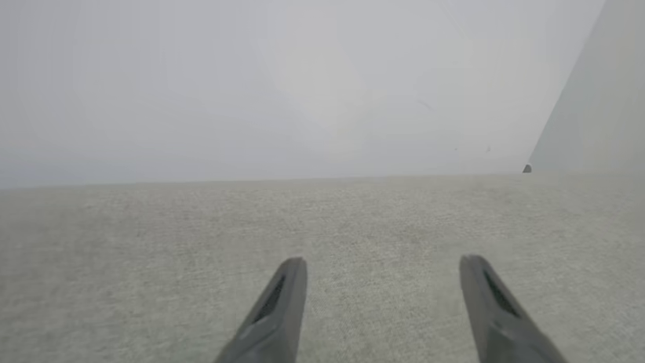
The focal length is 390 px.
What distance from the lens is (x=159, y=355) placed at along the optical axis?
14.5cm

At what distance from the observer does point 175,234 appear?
20.5 cm

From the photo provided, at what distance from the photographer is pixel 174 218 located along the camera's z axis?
21.7 cm

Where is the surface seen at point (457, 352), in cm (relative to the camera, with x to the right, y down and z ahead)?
(5.5, 7.1, 14.8)

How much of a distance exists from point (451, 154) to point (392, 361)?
0.451 meters

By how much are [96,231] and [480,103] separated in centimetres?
47.9

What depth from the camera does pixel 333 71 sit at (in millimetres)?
429

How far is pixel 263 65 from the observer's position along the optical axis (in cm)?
40.0

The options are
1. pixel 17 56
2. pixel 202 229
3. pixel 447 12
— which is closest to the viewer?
pixel 202 229

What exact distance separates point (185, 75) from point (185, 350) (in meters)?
0.291

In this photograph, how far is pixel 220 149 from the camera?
42.3 centimetres

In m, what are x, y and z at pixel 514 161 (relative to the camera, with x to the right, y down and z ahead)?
(0.318, -0.036, 0.603)

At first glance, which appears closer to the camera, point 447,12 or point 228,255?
point 228,255

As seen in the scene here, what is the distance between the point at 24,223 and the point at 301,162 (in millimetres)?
287

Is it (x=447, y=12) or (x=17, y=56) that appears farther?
(x=447, y=12)

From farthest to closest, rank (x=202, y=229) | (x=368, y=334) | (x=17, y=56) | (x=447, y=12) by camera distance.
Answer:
(x=447, y=12) > (x=17, y=56) > (x=202, y=229) > (x=368, y=334)

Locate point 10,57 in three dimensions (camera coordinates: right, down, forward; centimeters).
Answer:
(-23.7, -9.5, 33.1)

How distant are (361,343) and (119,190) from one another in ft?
0.548

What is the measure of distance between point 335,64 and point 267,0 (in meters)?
0.091

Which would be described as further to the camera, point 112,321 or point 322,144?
point 322,144

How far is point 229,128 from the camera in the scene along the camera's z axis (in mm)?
416

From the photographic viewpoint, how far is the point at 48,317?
6.25 inches

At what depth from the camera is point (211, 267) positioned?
185mm
